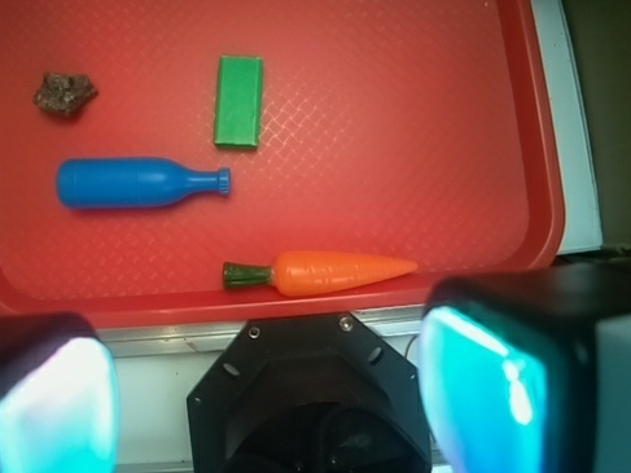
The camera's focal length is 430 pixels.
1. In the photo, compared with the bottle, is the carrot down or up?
down
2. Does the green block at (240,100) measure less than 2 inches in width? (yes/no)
yes
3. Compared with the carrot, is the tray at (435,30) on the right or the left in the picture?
right
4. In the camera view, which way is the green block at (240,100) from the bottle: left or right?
right
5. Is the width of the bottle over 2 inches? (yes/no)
no
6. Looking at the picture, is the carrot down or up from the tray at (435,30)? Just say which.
down
